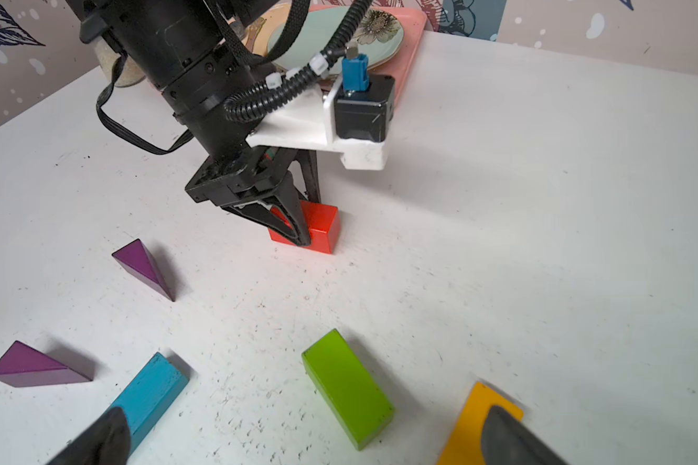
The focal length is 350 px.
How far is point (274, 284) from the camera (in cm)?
30.7
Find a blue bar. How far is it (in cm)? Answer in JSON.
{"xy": [150, 397], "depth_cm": 24.7}
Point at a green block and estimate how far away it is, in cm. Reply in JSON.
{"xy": [347, 385], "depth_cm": 22.4}
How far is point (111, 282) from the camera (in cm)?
33.0
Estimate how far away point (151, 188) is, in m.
0.402
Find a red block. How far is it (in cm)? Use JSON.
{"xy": [321, 228], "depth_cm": 29.2}
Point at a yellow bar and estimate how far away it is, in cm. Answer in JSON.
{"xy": [459, 462], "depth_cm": 20.4}
